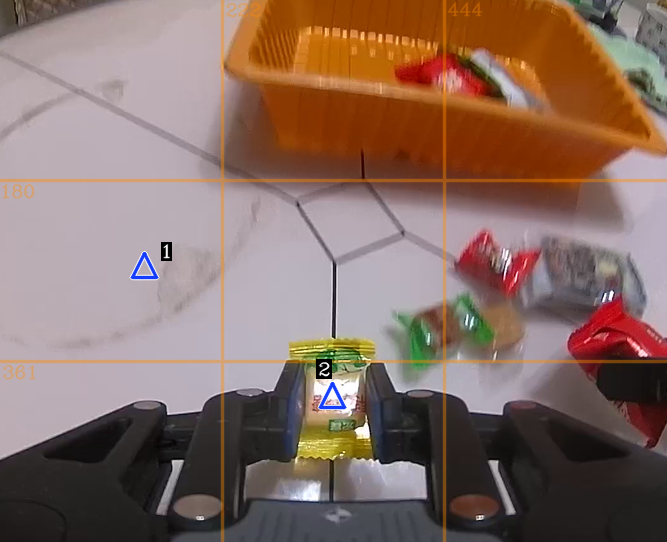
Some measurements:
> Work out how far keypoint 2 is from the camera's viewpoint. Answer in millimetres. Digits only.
152
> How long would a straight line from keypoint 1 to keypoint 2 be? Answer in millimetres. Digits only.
131
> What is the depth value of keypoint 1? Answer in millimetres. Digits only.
229
